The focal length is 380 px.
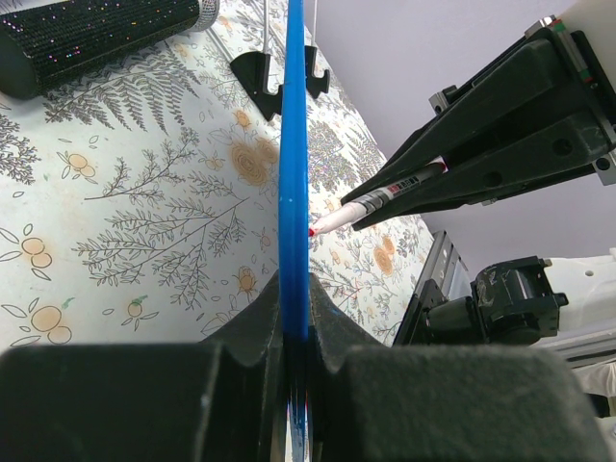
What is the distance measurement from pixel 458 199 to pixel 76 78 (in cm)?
25.4

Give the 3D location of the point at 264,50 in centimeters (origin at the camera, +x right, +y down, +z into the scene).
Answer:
(-4.0, -20.4, 41.6)

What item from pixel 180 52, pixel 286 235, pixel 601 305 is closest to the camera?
pixel 286 235

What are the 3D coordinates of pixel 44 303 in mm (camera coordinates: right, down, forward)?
(-120, 32, 176)

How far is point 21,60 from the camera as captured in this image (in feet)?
0.61

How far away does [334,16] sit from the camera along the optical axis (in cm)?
65.9

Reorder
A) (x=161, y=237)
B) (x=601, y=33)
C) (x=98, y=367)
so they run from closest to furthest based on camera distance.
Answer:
(x=98, y=367) < (x=601, y=33) < (x=161, y=237)

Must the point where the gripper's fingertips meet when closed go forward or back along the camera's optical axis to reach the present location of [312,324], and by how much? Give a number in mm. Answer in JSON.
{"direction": "back", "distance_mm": 56}

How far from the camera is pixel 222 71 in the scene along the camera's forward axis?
38.0cm

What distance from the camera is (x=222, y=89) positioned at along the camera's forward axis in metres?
0.36

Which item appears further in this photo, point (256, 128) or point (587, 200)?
point (587, 200)

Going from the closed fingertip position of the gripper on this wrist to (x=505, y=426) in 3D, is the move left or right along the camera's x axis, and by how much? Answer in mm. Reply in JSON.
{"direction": "right", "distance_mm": 17}

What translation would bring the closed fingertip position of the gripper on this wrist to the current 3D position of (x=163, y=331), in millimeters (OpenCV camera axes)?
(-77, 37, 65)

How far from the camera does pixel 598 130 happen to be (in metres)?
0.15

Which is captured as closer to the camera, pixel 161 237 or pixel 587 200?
pixel 161 237

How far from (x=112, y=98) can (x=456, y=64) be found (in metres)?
0.55

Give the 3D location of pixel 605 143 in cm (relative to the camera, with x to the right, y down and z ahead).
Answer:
(12.7, -3.8, 15.5)

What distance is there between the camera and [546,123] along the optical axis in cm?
17.0

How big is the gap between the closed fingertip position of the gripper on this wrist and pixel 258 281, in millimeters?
145

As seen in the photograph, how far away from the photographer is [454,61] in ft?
1.99

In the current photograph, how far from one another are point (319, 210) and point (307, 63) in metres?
0.23

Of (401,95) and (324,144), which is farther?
(401,95)

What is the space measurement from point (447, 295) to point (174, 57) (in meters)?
0.50

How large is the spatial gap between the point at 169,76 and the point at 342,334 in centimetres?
30.0

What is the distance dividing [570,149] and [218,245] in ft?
0.70

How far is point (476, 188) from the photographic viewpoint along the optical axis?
19.1 centimetres

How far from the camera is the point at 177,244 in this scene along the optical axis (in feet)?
0.81
